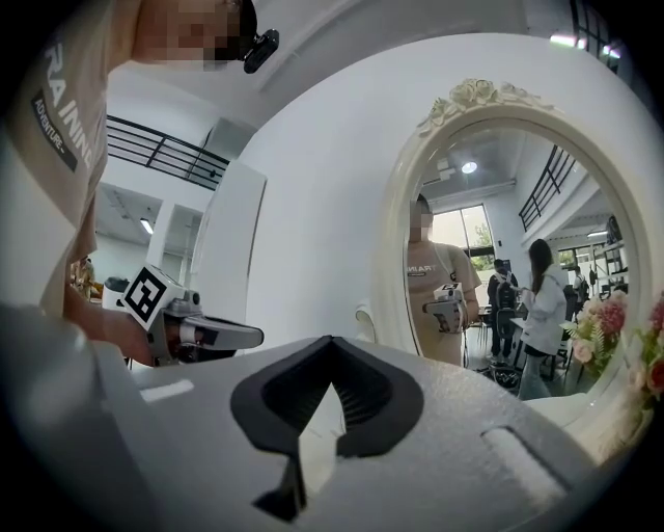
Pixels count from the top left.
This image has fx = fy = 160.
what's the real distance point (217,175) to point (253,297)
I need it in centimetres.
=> Somewhere around 360.0 centimetres.
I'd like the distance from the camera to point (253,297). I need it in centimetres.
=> 70.3 centimetres or so.
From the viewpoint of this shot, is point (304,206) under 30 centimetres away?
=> No
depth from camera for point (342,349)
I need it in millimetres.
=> 91 millimetres from the camera.
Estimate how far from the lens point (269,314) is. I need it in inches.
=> Around 22.9 inches.
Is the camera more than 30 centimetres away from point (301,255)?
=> Yes
